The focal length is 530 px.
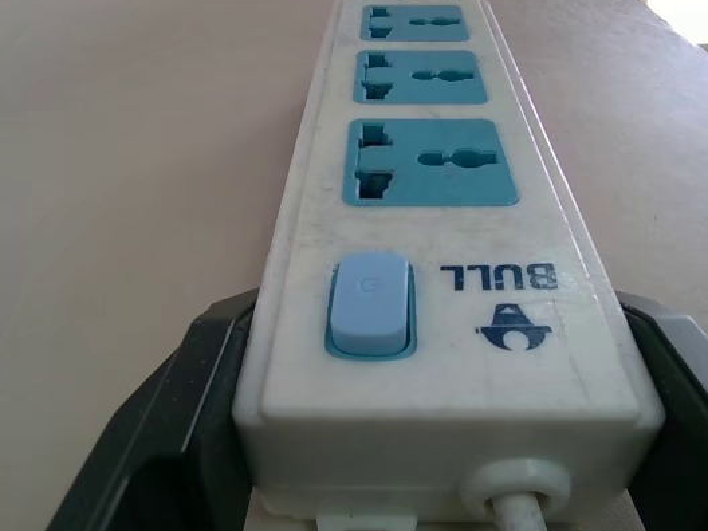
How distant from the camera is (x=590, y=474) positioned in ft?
0.24

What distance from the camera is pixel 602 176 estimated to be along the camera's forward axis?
0.519ft

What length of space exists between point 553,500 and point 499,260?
3.7 centimetres

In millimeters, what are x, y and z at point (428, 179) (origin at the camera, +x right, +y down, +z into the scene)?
(15, -17, 105)

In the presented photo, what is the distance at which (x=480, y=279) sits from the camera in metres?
0.08

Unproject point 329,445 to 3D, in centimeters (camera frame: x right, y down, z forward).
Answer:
(-0.3, 2.4, 7.1)

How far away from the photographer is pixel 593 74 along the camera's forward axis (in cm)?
20.8

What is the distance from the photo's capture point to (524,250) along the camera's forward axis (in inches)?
3.46

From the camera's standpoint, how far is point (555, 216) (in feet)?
0.31

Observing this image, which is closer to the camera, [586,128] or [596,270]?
[596,270]

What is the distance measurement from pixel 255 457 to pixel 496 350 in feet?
0.12

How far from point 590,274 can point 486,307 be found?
0.02 meters

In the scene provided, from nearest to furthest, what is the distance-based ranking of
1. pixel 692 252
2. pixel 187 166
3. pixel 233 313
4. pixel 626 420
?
pixel 626 420
pixel 233 313
pixel 692 252
pixel 187 166

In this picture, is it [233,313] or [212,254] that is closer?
[233,313]

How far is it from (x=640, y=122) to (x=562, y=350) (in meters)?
0.14

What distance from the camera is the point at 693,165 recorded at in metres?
0.16

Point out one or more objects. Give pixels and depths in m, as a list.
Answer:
- power strip [437,196]: 0.101 m

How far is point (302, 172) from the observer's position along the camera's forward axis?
111 millimetres
